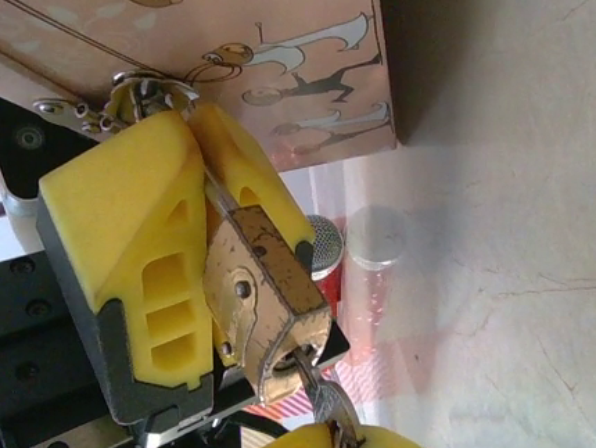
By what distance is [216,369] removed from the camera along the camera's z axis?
142 millimetres

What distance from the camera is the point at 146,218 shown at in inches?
4.11

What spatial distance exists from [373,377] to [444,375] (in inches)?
7.02

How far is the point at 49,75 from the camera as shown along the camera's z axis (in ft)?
0.425

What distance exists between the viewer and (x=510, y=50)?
127mm

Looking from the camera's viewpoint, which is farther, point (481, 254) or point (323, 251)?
point (323, 251)

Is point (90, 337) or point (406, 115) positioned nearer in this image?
point (90, 337)

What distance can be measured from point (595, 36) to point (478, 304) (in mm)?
93

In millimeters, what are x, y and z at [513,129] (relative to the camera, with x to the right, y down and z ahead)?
(53, -23, 131)

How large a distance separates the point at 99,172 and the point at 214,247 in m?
0.027

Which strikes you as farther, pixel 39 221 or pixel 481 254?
pixel 481 254

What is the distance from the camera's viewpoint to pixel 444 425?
0.734 ft

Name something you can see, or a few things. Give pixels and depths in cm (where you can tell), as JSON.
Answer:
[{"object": "pink tin", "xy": [172, 0]}, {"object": "key", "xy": [329, 405], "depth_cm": 9.1}, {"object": "padlock", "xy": [262, 294], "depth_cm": 10.1}]

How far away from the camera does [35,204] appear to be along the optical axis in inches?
7.20

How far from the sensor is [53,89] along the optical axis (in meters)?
0.133

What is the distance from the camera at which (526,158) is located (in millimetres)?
126

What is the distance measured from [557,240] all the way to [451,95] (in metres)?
0.068

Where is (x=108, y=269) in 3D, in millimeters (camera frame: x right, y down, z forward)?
(-35, 9, 104)
